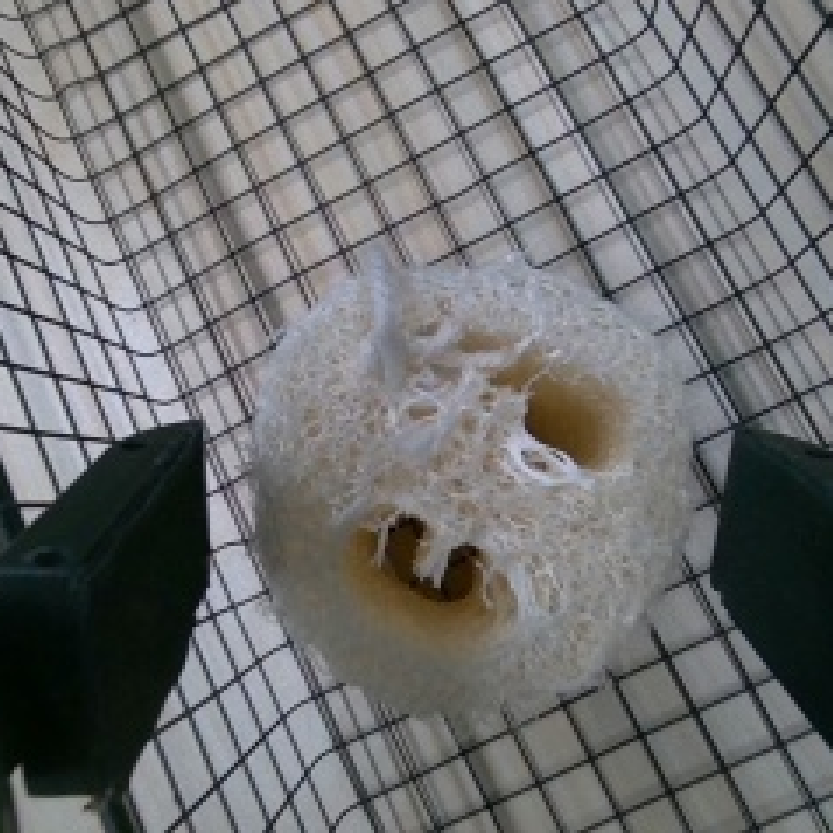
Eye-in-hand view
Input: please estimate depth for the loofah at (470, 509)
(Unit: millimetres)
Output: 98 mm.
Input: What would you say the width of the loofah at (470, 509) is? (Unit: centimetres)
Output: 5.4 cm.
